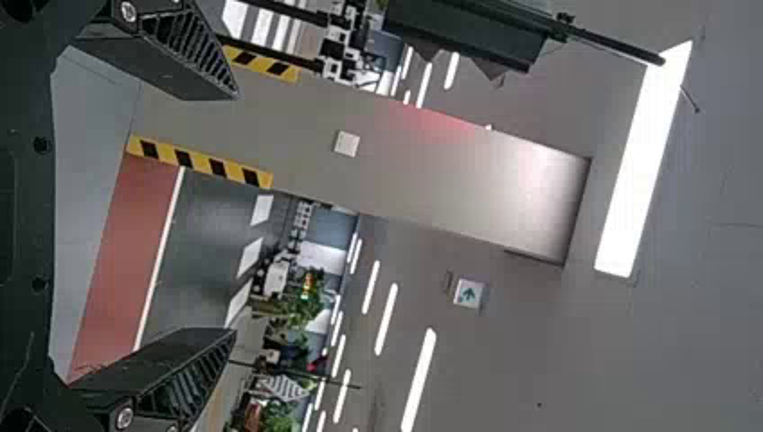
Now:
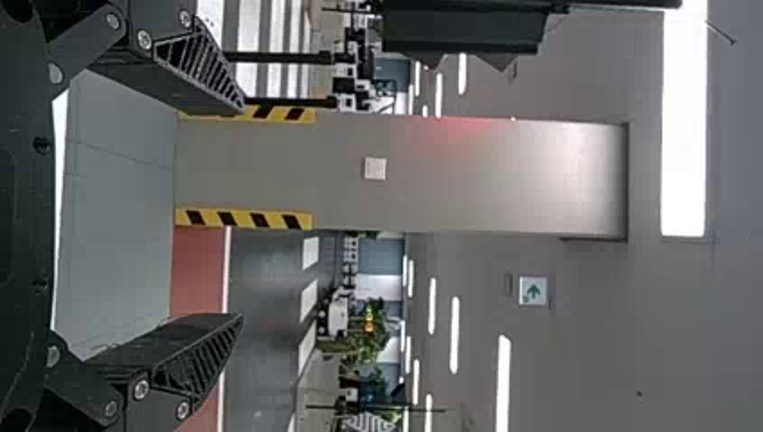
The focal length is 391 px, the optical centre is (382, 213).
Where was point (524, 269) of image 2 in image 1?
[465, 272]
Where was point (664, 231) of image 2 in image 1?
[597, 265]
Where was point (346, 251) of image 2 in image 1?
[298, 215]
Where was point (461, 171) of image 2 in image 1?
[430, 167]
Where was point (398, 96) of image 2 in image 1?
[384, 74]
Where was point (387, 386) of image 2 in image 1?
[310, 354]
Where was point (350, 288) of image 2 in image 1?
[293, 253]
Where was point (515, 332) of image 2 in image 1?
[443, 327]
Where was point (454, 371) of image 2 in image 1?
[377, 353]
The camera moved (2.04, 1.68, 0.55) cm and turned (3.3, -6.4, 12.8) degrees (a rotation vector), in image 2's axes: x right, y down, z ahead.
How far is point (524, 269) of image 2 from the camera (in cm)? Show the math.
In image 1: (465, 272)
Lens distortion: small
Corrected for the turn = (465, 272) rotated by (-3.3, 6.4, -12.8) degrees = (527, 272)
Disparity in x = 527 − 524 = 3 px, too small to triangulate
Depth ≈ 359.2 cm
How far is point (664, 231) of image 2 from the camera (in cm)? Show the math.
In image 1: (597, 265)
Lens distortion: small
Corrected for the turn = (597, 265) rotated by (-3.3, 6.4, -12.8) degrees = (669, 234)
Disparity in x = 669 − 664 = 5 px, too small to triangulate
Depth ≈ 195.6 cm
